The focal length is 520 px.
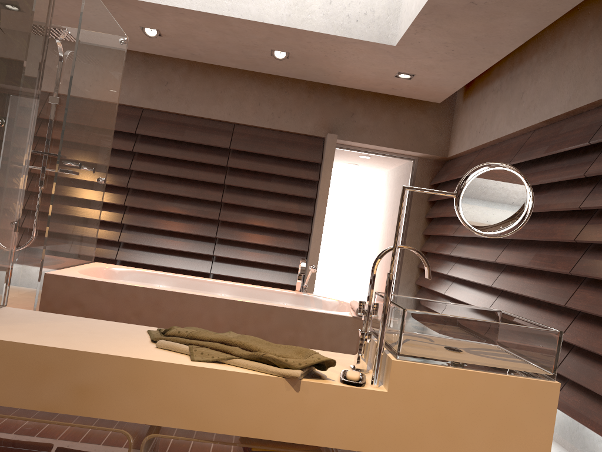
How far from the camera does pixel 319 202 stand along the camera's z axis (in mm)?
5354

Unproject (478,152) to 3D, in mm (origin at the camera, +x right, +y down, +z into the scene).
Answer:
(1710, -712, 5029)

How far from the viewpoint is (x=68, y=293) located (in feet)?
9.90

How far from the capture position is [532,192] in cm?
125

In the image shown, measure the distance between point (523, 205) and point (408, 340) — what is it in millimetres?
432

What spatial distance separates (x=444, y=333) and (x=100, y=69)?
302cm

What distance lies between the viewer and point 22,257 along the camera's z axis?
12.7 ft

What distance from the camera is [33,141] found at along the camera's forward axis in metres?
3.86

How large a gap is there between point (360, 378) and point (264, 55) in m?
4.00

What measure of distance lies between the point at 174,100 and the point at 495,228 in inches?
188

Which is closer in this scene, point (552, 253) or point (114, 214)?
point (552, 253)

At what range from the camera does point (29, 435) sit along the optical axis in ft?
4.54

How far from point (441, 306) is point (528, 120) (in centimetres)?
287

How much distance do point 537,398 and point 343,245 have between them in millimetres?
4634

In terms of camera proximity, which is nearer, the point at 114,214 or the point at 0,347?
the point at 0,347

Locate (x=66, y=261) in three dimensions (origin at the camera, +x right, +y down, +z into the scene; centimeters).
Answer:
(-151, 23, 335)

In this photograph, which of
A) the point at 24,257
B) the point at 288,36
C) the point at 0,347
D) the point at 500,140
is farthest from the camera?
the point at 500,140

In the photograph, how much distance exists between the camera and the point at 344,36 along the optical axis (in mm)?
4042

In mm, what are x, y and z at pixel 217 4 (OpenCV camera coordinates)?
(-635, -1688, 3977)

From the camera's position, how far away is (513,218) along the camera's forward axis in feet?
4.20

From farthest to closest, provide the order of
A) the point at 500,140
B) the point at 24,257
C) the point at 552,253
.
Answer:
1. the point at 500,140
2. the point at 24,257
3. the point at 552,253

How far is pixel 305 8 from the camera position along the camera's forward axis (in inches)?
158

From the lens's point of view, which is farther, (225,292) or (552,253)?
(225,292)
